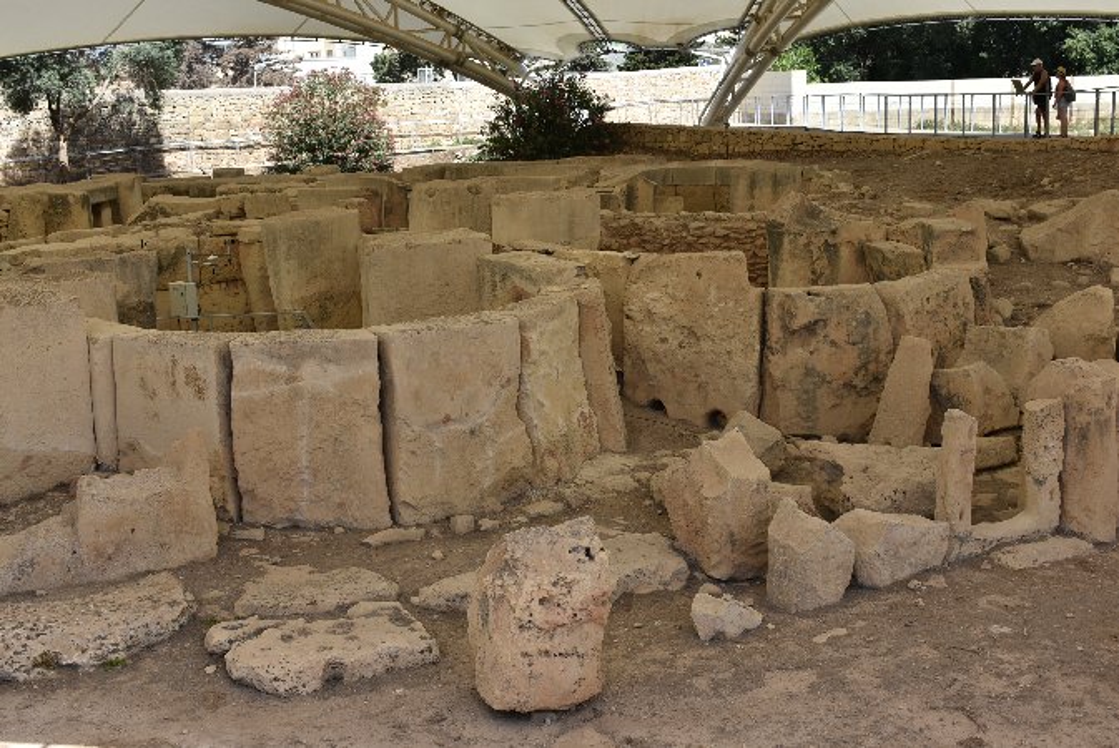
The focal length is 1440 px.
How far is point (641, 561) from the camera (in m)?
6.227
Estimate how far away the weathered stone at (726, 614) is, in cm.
562.5
